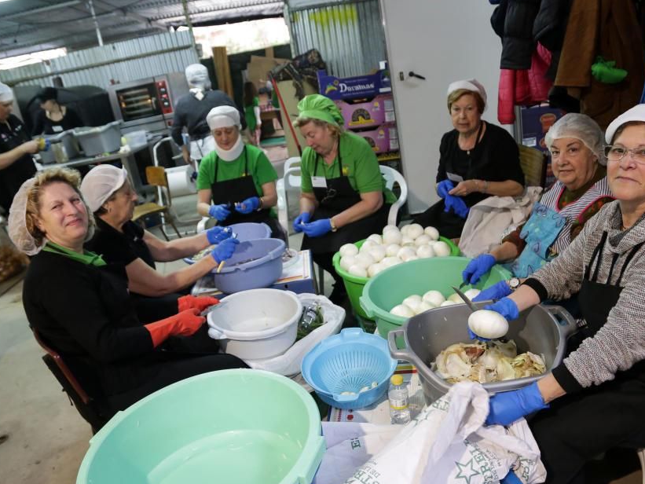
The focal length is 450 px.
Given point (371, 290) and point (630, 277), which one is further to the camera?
point (371, 290)

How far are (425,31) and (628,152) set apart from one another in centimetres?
323

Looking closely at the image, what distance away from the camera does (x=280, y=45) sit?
34.2ft

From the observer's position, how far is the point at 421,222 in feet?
9.66

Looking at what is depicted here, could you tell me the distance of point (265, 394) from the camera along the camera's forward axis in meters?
1.15

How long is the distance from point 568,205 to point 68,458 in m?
2.76

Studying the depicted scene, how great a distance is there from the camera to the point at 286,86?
617 cm

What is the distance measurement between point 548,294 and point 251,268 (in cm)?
121

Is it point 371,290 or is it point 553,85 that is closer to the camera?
point 371,290

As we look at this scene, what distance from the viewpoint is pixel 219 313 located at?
6.17ft

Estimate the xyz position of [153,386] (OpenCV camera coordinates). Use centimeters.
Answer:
(-65, 56, 173)

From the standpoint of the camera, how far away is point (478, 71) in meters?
4.10

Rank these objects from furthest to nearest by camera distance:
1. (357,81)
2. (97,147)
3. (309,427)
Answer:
1. (97,147)
2. (357,81)
3. (309,427)

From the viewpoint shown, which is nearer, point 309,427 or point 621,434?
point 309,427

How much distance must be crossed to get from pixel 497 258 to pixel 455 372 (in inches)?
36.1

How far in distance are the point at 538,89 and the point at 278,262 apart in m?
1.92

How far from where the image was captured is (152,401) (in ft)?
3.70

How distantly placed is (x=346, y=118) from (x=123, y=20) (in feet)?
27.4

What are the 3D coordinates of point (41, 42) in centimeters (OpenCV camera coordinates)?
(-672, -475, 1089)

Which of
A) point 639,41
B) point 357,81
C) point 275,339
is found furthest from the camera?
point 357,81

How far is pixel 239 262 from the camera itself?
2.33 meters

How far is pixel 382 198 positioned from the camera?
299 centimetres

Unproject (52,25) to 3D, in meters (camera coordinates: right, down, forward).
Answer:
(-5.71, -4.57, 9.63)
